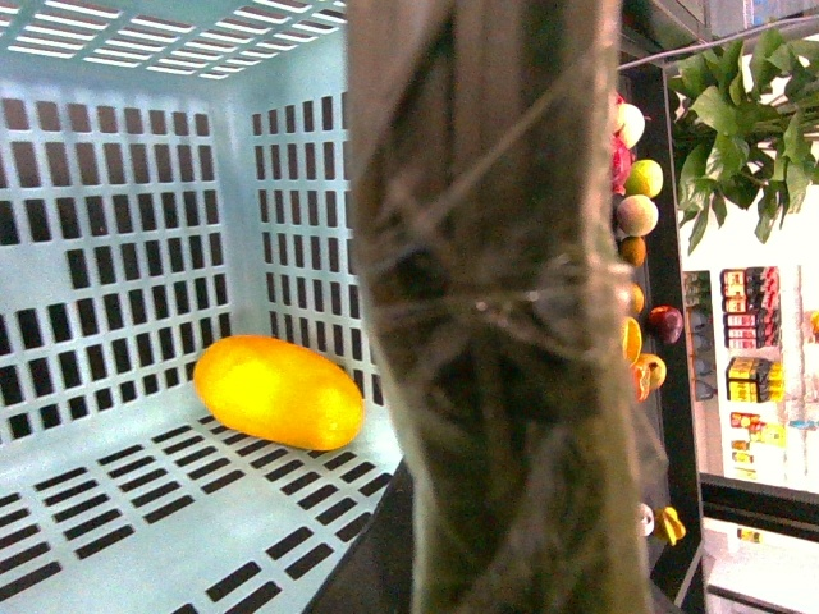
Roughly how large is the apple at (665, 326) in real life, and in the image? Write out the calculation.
Real size ~ 7.7 cm
Opposite edges: (665, 306), (665, 342)
Size in pixels = 342 - 306 = 36 px
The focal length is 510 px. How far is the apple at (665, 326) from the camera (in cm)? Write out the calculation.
Distance from the camera = focal length * real size / size in pixels = 510 * 7.7 / 36 = 109.1 cm
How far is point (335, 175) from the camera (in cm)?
30.0
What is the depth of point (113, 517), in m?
0.261
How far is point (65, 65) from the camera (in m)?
0.267
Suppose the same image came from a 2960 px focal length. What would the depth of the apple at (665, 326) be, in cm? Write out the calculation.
Distance from the camera = focal length * real size / size in pixels = 2960 * 7.7 / 36 = 633.1 cm
